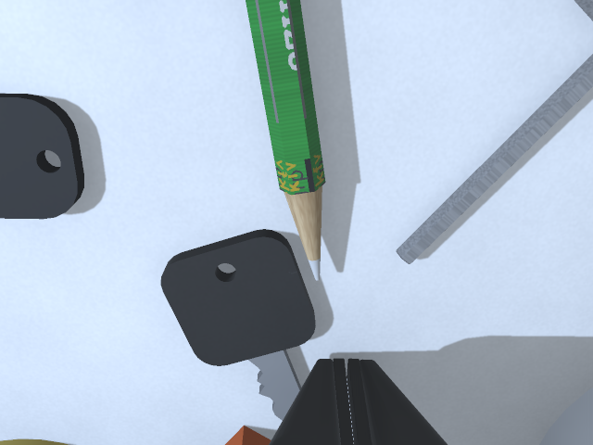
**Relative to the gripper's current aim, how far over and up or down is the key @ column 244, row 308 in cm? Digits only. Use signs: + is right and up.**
[-2.0, 1.6]

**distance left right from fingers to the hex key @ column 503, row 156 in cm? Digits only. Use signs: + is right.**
2.5

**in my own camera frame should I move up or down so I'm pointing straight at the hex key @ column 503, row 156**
up

